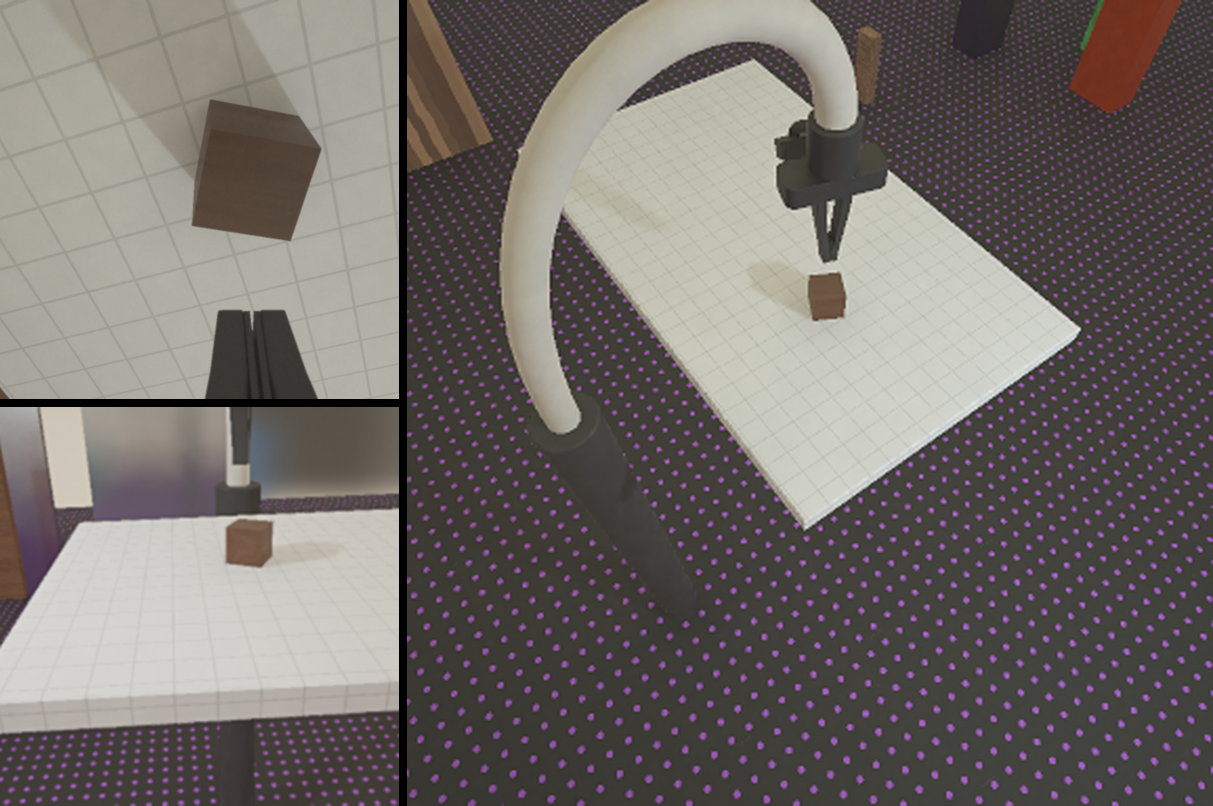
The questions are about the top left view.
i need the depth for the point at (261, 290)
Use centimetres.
I'd say 26.0 centimetres.

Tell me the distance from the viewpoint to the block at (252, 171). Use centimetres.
Roughly 17.0 centimetres.

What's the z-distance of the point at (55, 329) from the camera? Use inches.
10.9 inches or so.

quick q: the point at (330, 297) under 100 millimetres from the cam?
No.

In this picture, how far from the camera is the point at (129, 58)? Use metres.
I'd estimate 0.194 metres.

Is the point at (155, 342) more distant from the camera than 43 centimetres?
No.

